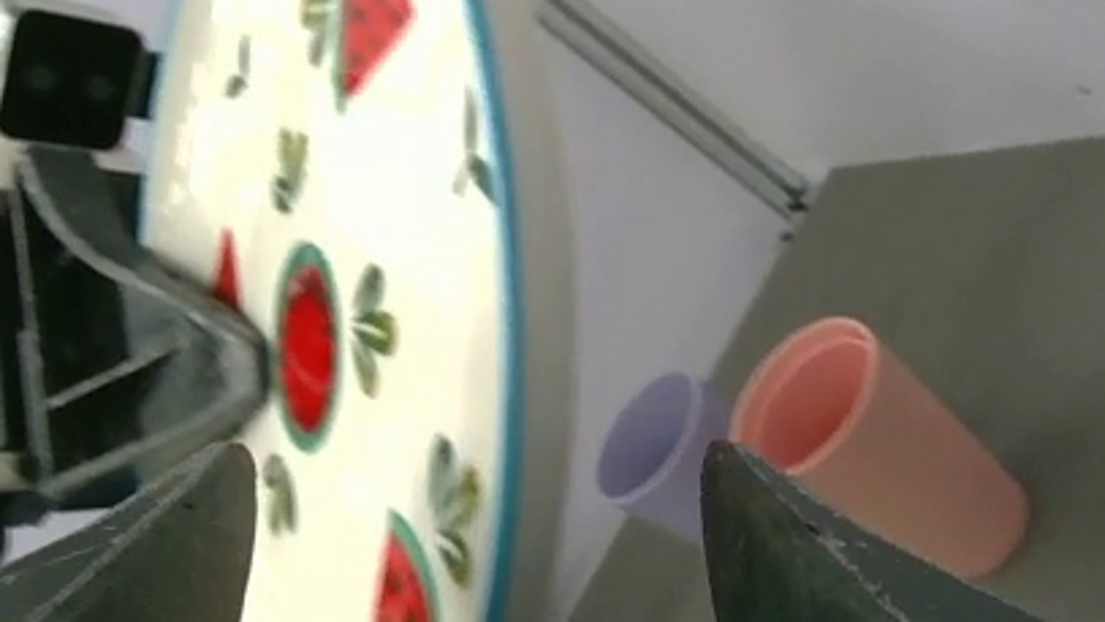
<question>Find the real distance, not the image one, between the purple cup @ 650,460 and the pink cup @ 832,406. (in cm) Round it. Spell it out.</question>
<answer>thirteen centimetres</answer>
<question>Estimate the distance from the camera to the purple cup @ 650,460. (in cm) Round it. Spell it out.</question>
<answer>sixty-two centimetres</answer>
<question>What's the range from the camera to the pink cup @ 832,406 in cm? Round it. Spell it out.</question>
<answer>fifty-three centimetres</answer>
